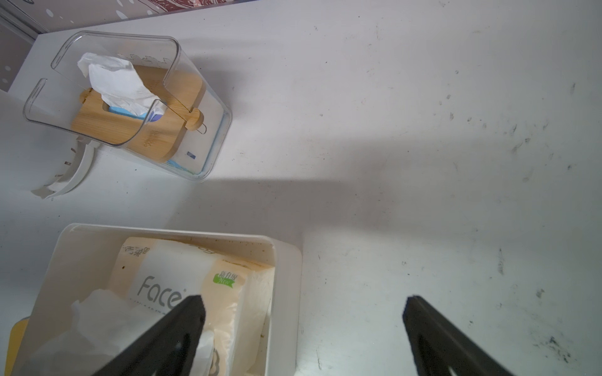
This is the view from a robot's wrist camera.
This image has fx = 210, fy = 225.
How far are the tips of the gripper jaws from the tissue pack seen at (168, 280)?
[A] 25.2 centimetres
[B] 14.4 centimetres
[C] 8.3 centimetres

B

